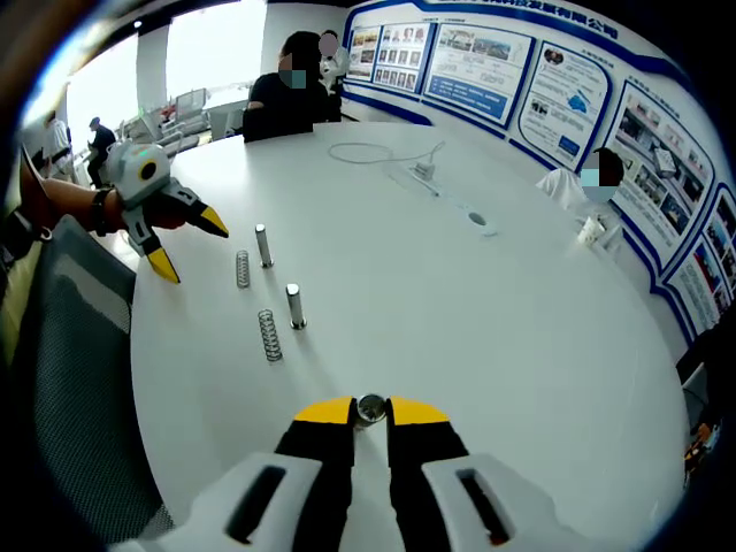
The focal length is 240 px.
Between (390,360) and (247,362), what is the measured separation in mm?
140

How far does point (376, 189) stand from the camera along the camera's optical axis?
443mm

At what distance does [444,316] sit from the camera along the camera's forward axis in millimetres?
273

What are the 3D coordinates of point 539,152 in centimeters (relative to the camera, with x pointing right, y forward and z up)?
(139.9, 143.8, 109.4)

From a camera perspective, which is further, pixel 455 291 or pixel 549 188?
pixel 549 188

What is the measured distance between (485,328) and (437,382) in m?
0.100

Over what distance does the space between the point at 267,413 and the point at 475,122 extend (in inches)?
102.58

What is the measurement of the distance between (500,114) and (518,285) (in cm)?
216.9

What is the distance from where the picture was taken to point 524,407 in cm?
20.7

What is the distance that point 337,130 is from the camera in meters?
0.695

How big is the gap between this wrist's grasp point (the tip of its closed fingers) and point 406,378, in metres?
0.102

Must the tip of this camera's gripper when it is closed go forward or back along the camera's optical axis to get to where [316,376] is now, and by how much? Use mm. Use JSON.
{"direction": "forward", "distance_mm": 82}

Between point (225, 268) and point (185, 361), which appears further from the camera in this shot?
point (225, 268)

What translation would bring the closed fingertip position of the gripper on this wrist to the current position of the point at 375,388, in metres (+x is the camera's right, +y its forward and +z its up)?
(-0.001, 0.083, -0.035)

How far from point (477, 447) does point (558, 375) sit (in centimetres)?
16.3

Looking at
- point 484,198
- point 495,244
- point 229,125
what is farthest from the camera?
point 229,125

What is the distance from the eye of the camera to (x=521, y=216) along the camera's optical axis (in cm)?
50.2

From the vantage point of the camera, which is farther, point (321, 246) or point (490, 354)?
point (321, 246)

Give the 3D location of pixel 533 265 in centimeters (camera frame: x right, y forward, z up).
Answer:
(29.9, 37.9, 3.4)

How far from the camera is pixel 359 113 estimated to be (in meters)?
3.253

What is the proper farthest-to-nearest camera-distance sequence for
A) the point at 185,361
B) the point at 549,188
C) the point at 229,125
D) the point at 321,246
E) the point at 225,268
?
1. the point at 229,125
2. the point at 549,188
3. the point at 321,246
4. the point at 225,268
5. the point at 185,361

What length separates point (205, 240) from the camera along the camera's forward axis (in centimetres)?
29.2

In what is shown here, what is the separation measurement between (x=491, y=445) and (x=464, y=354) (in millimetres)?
107

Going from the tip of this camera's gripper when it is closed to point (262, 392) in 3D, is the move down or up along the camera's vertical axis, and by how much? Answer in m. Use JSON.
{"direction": "down", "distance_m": 0.037}

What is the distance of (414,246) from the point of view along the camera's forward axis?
0.346 m

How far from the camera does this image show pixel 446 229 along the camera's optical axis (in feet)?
1.285

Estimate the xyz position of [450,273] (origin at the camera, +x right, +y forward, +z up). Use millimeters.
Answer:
(108, 323, 14)
